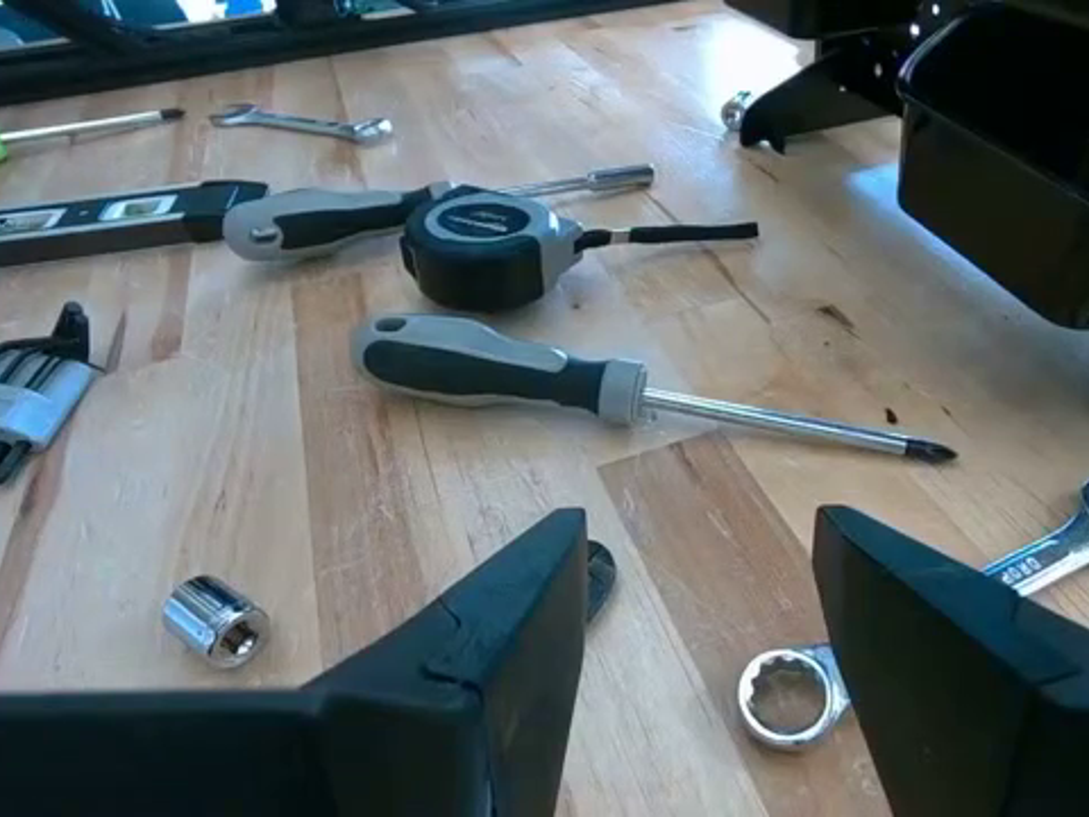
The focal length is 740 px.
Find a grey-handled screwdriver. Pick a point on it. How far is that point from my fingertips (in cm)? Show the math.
Where the fingertips would meet: pixel (709, 536), depth ≈ 10.9 cm
Grey-handled screwdriver: pixel (439, 359), depth ≈ 24.1 cm
Ahead = object depth - fingertip depth = 24.1 - 10.9 = 13.2 cm
Right of the fingertips ≈ -7.6 cm
Down from the fingertips ≈ -3.5 cm
Total distance = √(ahead² + right² + down²) = √(13.2² + (-7.6)² + (-3.5)²) = 15.6 cm
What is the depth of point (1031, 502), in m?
0.21
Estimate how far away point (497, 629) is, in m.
0.07
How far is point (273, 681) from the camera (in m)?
0.18
